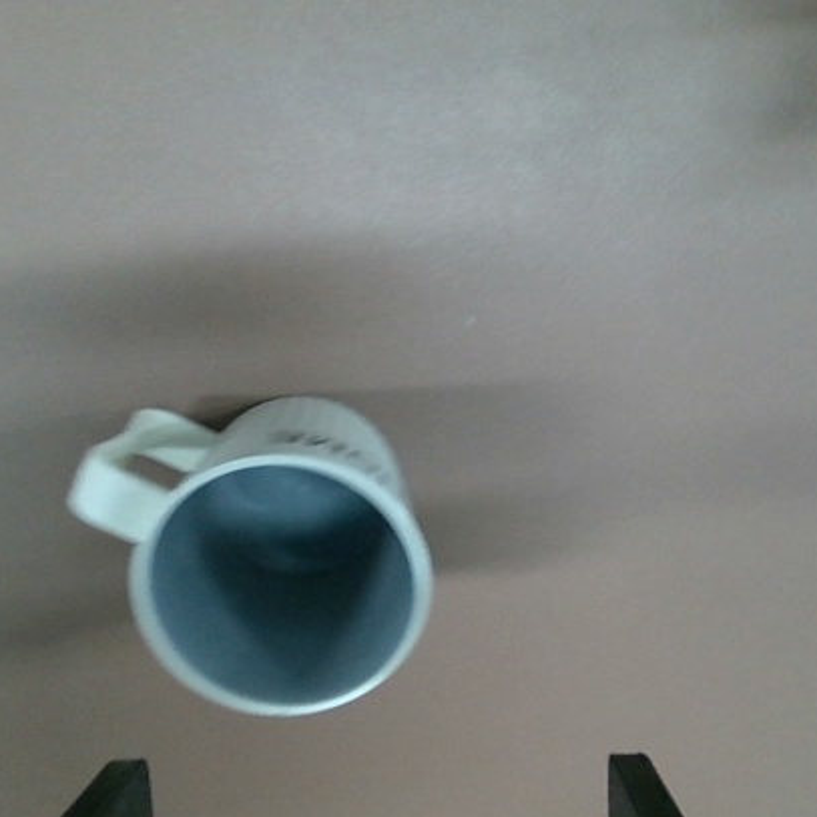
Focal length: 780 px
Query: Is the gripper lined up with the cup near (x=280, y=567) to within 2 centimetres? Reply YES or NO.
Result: NO
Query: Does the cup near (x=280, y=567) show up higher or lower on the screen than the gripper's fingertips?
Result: higher
